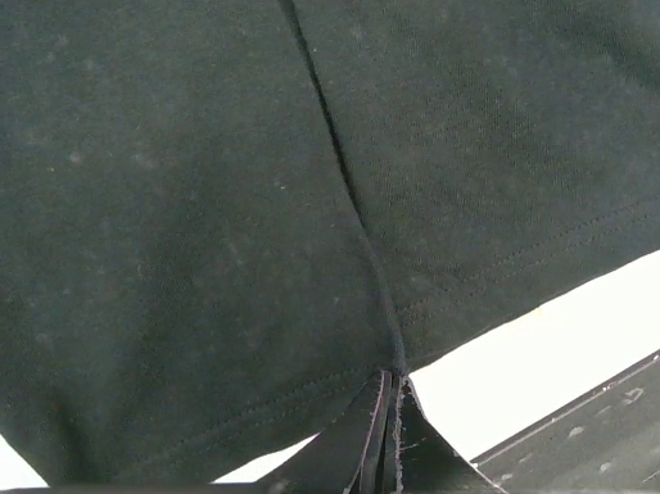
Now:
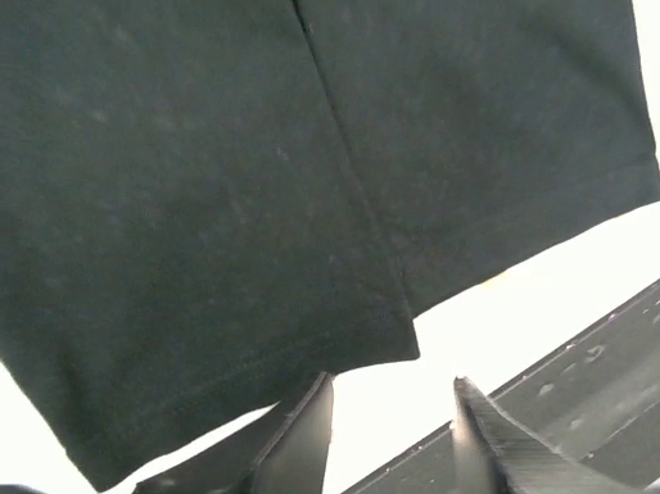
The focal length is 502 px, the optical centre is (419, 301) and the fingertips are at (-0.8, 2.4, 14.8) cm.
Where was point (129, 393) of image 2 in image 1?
[131, 444]
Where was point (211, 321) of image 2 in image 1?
[212, 368]
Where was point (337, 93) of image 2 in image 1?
[343, 118]
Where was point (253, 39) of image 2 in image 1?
[243, 60]
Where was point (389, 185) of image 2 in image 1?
[408, 221]
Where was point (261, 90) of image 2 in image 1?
[253, 116]
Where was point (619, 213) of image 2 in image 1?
out of view
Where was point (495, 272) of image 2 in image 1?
[527, 310]
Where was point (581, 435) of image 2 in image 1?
[610, 479]
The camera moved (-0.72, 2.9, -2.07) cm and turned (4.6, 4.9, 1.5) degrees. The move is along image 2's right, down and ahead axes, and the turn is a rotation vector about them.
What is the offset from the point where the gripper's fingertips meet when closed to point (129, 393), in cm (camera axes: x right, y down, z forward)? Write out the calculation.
In image 1: (131, 444)
Lens distortion: small
Corrected for the turn = (131, 444) rotated by (-4.6, -4.9, -1.5) degrees = (66, 507)
Parallax in y = 507 − 393 = 114 px
Pixels from centre = 507 − 301 = 206 px
Depth = (focal length × move down − pixels from centre × move ahead) / parallax = (502 × 2.9 − 206 × (-2.07)) / 114 = (1455.8 − (-426.42)) / 114 = 1882.22 / 114 = 16.5 cm
Right of the camera = (x − centre x) × depth / focal length = (129 − 419) × 16.5 / 502 = -9.5 cm
Down from the camera = (y − centre y) × depth / focal length = (393 − 301) × 16.5 / 502 = 3.0 cm
From the fingertips = (right, down, depth) − fingertips = (-9.5, 3.0, 16.5) − (-0.8, 2.4, 14.8) = (-8.7, 0.6, 1.7) cm
Would the fingertips close on that exact spot? no
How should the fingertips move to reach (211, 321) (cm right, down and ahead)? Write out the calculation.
In image 1: (212, 368)
Lens distortion: small
Corrected for the turn = (212, 368) rotated by (-4.6, -4.9, -1.5) degrees = (159, 420)
Parallax in y = 420 − 321 = 99 px
Pixels from centre = 420 − 301 = 119 px
Depth = (focal length × move down − pixels from centre × move ahead) / parallax = (502 × 2.9 − 119 × (-2.07)) / 99 = (1455.8 − (-246.33)) / 99 = 1702.13 / 99 = 17.2 cm
Right of the camera = (x − centre x) × depth / focal length = (211 − 419) × 17.2 / 502 = -7.1 cm
Down from the camera = (y − centre y) × depth / focal length = (321 − 301) × 17.2 / 502 = 0.7 cm
From the fingertips = (right, down, depth) − fingertips = (-7.1, 0.7, 17.2) − (-0.8, 2.4, 14.8) = (-6.3, -1.7, 2.4) cm
Would the fingertips close on that exact spot? no
